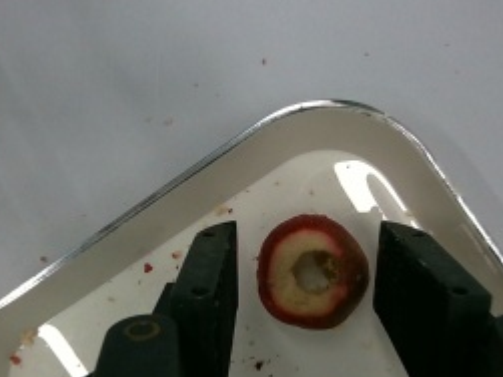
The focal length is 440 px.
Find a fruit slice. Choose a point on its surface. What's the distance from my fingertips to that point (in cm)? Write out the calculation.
Where the fingertips would meet: at (304, 251), depth ~ 11.2 cm
Fruit slice: at (313, 261), depth ~ 10.8 cm
Forward = object depth - fingertip depth = 10.8 - 11.2 = -0.4 cm
Right of the fingertips ~ 0.2 cm
Down from the fingertips ~ 0.2 cm
Distance = sqrt(forward**2 + right**2 + down**2) = sqrt((-0.4)**2 + 0.2**2 + 0.2**2) = 0.5 cm
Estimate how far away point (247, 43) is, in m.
0.133
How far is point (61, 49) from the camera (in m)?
0.141
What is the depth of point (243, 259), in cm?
12.6
